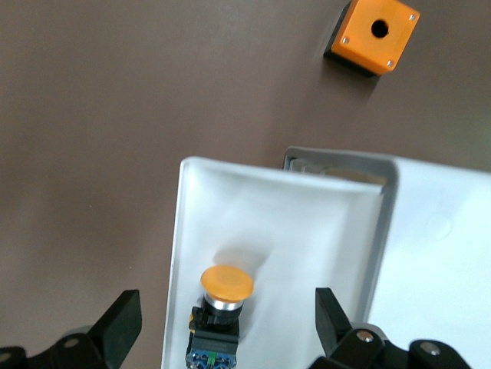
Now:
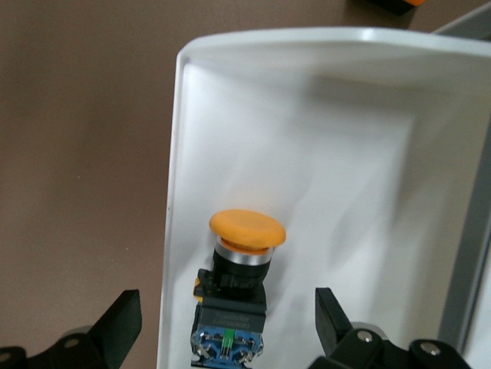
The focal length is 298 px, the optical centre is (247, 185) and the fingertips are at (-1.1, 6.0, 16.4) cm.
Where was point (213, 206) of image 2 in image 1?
[205, 261]
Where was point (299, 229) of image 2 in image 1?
[263, 282]
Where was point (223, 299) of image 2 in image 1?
[208, 331]
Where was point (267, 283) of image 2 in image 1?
[241, 317]
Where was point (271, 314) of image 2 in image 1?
[244, 338]
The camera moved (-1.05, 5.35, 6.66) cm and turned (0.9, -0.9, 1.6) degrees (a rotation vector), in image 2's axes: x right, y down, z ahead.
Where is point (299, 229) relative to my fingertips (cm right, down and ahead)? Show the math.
Match in image 1: (263, 282)
Lens distortion: small
With the camera's turn undone = (263, 282) rotated by (-0.9, 0.9, -1.6) degrees = (271, 287)
Parallax in y = 287 − 229 = 58 px
Pixels from centre = 287 − 185 = 102 px
Depth = (focal length × move down − pixels from centre × move ahead) / parallax = (298 × 5.35 − 102 × 6.66) / 58 = (1594.3 − 679.32) / 58 = 914.98 / 58 = 15.8 cm
Right of the camera = (x − centre x) × depth / focal length = (299 − 247) × 15.8 / 298 = 2.8 cm
Down from the camera = (y − centre y) × depth / focal length = (229 − 185) × 15.8 / 298 = 2.3 cm
From the fingertips = (right, down, depth) − fingertips = (2.8, 2.3, 15.8) − (-1.1, 6.0, 16.4) = (3.9, -3.7, -0.6) cm
Between the fingers? no
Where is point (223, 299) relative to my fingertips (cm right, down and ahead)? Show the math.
Match in image 1: (208, 331)
Lens distortion: small
With the camera's turn undone = (208, 331) rotated by (-0.9, 0.9, -1.6) degrees = (217, 338)
Parallax in y = 338 − 299 = 39 px
Pixels from centre = 338 − 185 = 153 px
Depth = (focal length × move down − pixels from centre × move ahead) / parallax = (298 × 5.35 − 153 × 6.66) / 39 = (1594.3 − 1018.98) / 39 = 575.32 / 39 = 14.8 cm
Right of the camera = (x − centre x) × depth / focal length = (223 − 247) × 14.8 / 298 = -1.2 cm
Down from the camera = (y − centre y) × depth / focal length = (299 − 185) × 14.8 / 298 = 5.7 cm
From the fingertips = (right, down, depth) − fingertips = (-1.2, 5.7, 14.8) − (-1.1, 6.0, 16.4) = (-0.1, -0.3, -1.6) cm
Between the fingers? yes
